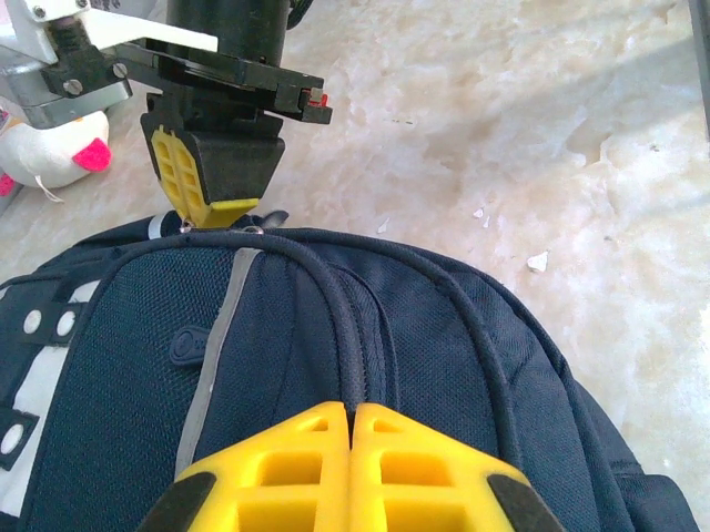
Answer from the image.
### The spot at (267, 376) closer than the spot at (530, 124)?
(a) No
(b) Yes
(b)

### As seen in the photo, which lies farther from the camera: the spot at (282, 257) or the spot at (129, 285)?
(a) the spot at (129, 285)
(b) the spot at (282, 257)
(a)

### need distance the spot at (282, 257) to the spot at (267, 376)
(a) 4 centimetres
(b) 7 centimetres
(a)

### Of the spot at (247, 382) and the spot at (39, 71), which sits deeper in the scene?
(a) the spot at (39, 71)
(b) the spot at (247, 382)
(a)

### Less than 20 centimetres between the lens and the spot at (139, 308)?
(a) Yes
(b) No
(a)

